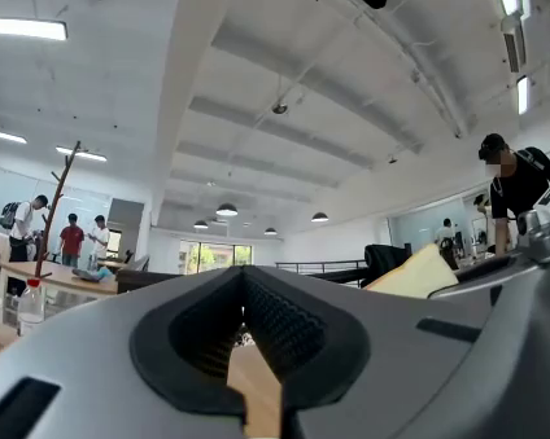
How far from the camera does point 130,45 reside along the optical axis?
1.609m

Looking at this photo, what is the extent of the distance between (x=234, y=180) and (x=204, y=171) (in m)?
1.077

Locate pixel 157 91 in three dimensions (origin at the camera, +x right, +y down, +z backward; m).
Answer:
(-2.070, -2.241, -2.593)

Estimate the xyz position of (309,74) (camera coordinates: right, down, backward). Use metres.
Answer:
(0.631, -2.251, -2.579)

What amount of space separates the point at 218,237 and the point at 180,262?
143.9cm

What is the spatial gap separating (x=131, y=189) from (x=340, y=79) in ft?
18.516

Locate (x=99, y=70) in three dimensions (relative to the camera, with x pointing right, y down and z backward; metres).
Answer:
(-2.883, -2.356, -1.820)

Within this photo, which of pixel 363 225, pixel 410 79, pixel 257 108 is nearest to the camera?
pixel 410 79

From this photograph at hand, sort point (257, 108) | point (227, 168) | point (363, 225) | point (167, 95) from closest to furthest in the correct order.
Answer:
point (167, 95)
point (257, 108)
point (227, 168)
point (363, 225)

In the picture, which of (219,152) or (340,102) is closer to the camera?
(340,102)

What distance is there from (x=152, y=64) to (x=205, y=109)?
1.286m

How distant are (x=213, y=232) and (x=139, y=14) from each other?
6.035m

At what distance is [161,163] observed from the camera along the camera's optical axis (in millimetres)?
2101

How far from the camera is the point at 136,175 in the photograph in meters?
4.597

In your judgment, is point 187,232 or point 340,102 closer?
point 340,102

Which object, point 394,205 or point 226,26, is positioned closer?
point 226,26

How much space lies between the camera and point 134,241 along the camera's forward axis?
14.871 ft

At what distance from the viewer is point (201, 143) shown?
171.68 inches

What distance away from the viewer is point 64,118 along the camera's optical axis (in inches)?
101.44

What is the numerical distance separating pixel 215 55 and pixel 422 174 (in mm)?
6479

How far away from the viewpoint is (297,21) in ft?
5.574

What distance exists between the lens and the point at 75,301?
2.670m

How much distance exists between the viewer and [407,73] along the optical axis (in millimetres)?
2246
